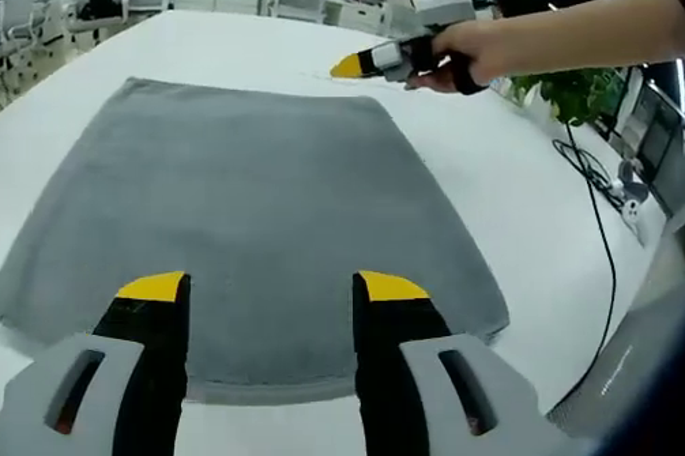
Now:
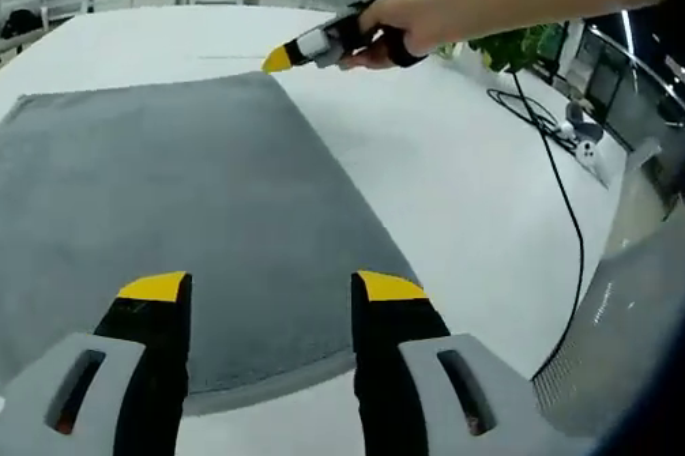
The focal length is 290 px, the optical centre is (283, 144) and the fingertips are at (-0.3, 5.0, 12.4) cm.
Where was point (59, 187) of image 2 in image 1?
[163, 173]
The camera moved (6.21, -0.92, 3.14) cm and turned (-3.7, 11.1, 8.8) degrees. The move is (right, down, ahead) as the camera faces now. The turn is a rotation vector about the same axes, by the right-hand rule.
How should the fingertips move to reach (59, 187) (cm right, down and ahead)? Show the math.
In image 1: (163, 173)
Lens distortion: too large to triangulate
Depth by eye ≈ 19.4 cm
Right of the camera ≈ -19.6 cm
Down from the camera ≈ 3.7 cm
Offset = (right, down, depth) - fingertips = (-19.6, 3.7, 19.4) - (-0.3, 5.0, 12.4) = (-19.3, -1.3, 7.0) cm
Would the fingertips close on that exact spot? no
